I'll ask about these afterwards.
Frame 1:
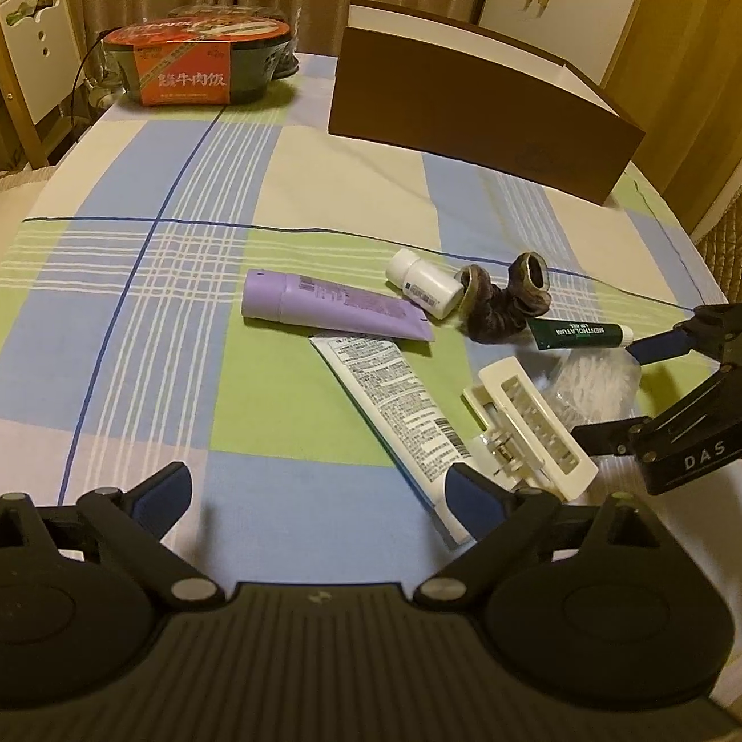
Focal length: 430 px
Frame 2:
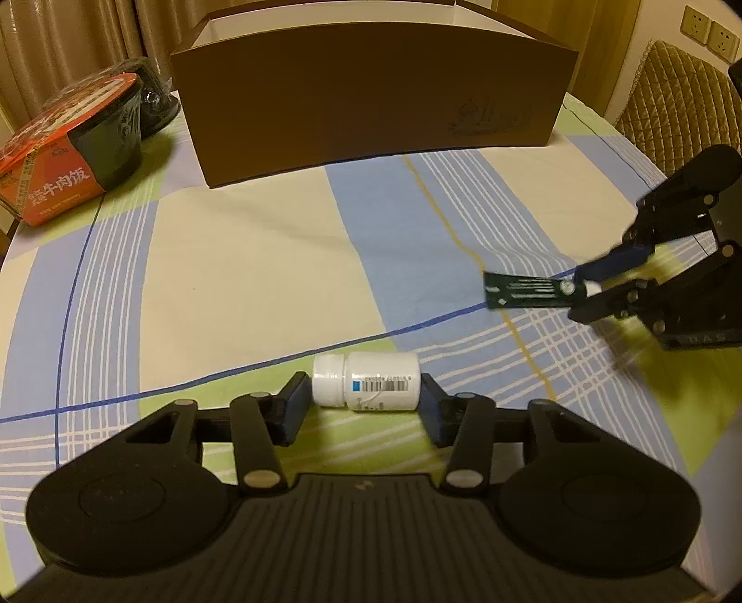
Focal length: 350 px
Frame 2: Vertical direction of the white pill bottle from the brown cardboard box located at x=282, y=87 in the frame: down
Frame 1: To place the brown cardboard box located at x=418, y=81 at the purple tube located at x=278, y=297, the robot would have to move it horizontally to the left in the image.
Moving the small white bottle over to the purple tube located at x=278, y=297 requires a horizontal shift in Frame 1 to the left.
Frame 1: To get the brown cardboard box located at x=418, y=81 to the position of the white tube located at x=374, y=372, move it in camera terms 6.4 cm left, 26.9 cm down and 10.2 cm back.
